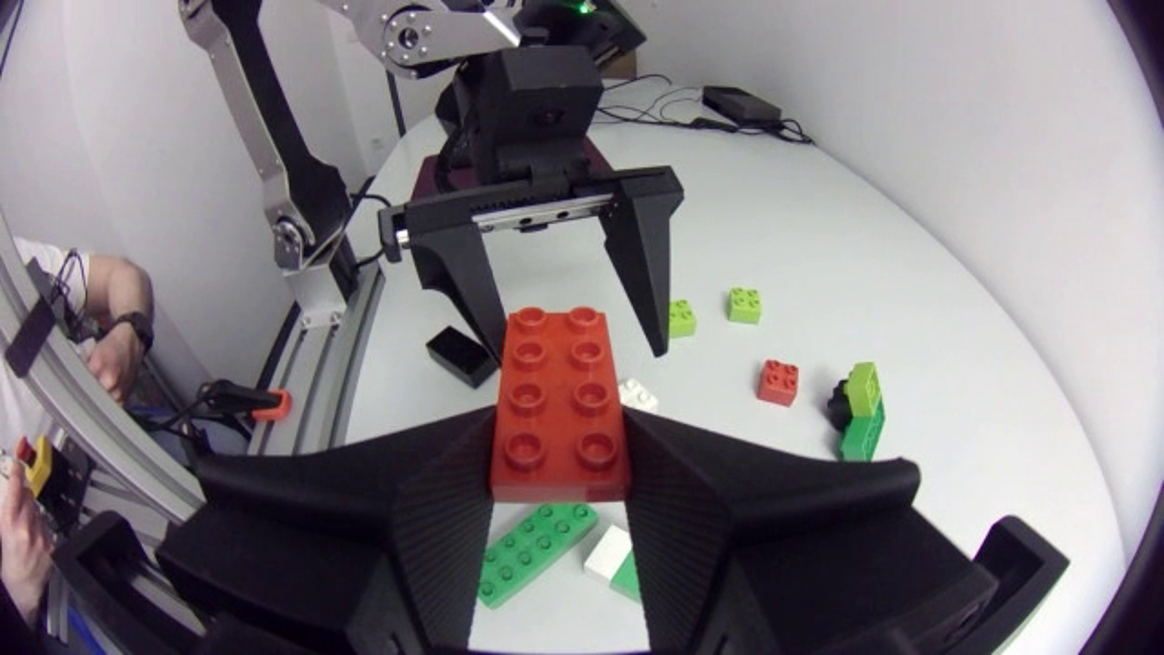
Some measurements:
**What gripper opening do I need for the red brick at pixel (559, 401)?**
31 mm

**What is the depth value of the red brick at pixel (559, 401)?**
103 mm

